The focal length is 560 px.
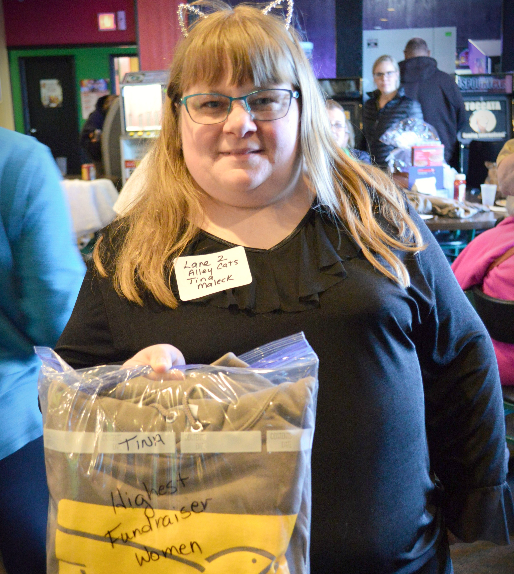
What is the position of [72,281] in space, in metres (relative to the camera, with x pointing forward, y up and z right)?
(1.34, 0.01, -0.44)

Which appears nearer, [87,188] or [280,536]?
[280,536]

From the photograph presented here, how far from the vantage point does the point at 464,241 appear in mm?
3867

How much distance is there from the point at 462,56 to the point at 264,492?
9591mm

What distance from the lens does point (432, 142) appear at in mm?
3889

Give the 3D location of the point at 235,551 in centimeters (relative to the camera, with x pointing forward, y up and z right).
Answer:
(70, -34, -3)

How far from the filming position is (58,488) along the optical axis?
76 cm

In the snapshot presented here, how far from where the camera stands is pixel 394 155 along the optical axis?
13.3 feet

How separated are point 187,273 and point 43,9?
31.5 feet

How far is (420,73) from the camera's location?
18.3 feet

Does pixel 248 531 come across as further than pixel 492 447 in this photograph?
No

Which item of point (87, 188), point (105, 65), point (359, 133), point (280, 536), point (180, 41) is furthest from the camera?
point (105, 65)

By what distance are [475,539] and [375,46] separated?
29.2 feet

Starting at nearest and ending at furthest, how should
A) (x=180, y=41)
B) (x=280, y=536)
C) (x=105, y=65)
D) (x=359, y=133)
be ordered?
(x=280, y=536) < (x=180, y=41) < (x=359, y=133) < (x=105, y=65)

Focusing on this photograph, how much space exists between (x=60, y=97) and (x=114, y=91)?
1036 mm

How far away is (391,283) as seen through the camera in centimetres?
99

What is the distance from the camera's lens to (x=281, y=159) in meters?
0.98

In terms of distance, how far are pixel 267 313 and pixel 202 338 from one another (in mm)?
120

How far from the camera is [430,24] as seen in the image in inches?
350

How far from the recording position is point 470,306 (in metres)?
1.11

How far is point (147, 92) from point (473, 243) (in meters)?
3.74

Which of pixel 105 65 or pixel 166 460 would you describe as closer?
pixel 166 460

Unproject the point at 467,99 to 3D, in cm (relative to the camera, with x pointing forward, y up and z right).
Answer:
(689, 233, 261)
